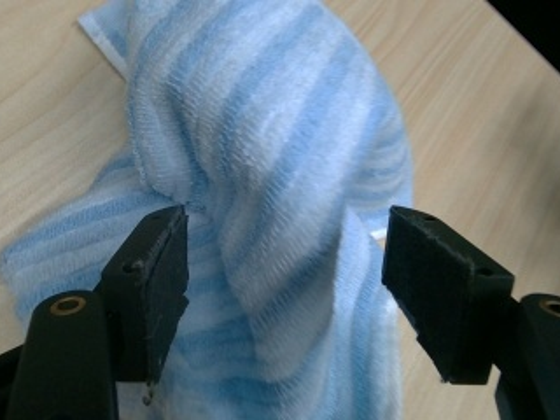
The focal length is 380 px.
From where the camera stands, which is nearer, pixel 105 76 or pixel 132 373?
pixel 132 373

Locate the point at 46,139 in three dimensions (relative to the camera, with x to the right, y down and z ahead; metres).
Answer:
(-0.099, -0.030, 0.153)

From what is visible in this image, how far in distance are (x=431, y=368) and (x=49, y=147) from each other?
8.01 inches

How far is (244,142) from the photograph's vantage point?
111mm

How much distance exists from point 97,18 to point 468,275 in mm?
191

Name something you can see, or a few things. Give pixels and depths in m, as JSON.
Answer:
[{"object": "towel", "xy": [277, 132], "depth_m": 0.113}]

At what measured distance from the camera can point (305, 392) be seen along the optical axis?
119 mm

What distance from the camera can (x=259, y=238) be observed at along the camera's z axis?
4.46 inches

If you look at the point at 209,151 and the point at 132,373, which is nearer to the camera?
the point at 132,373

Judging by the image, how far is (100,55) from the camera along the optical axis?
173 mm

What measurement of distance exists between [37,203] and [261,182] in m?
0.097

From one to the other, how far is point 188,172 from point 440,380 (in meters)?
0.161

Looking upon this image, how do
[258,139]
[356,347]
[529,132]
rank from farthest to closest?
[529,132]
[356,347]
[258,139]

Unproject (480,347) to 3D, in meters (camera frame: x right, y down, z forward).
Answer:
(0.038, 0.026, 0.075)

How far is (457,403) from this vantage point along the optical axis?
0.191m

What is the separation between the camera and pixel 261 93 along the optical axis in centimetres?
11.5

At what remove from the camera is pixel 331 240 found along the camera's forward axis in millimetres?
96

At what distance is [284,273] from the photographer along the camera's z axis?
0.313ft
